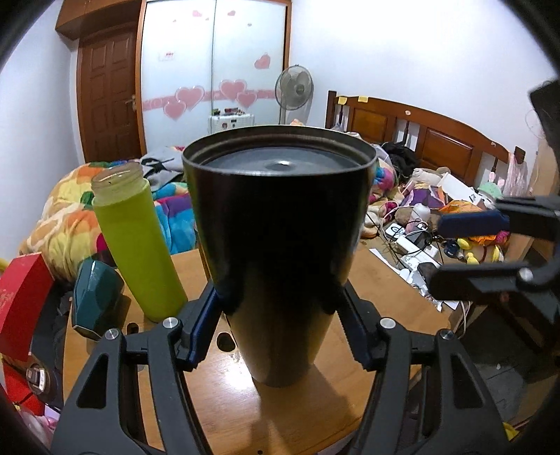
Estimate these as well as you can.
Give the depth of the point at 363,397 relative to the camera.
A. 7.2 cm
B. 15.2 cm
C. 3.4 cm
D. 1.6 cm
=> B. 15.2 cm
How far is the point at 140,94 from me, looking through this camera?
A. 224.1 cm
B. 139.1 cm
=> B. 139.1 cm
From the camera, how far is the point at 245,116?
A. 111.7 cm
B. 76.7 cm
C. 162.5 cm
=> C. 162.5 cm
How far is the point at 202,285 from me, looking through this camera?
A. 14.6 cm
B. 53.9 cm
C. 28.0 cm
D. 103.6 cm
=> C. 28.0 cm
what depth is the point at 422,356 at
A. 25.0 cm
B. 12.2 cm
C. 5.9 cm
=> C. 5.9 cm
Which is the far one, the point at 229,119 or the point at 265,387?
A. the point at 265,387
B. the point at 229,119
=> B. the point at 229,119
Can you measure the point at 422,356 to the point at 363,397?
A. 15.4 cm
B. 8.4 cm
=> A. 15.4 cm
